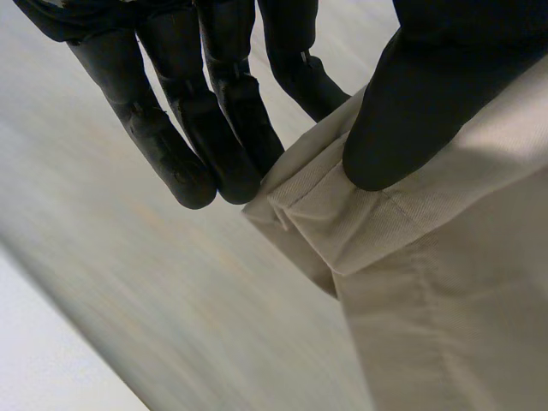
What depth does the camera see pixel [240, 282] at, in inches? Answer: 20.9
Need depth of pixel [56, 251] from the camera. Use inches. Answer: 21.2
Using depth, how far is pixel [212, 386] from pixel [241, 237], in inches? Answer: 9.3
Please tell me the depth of pixel [144, 337] as seen from the camera. Use inches. Answer: 20.9
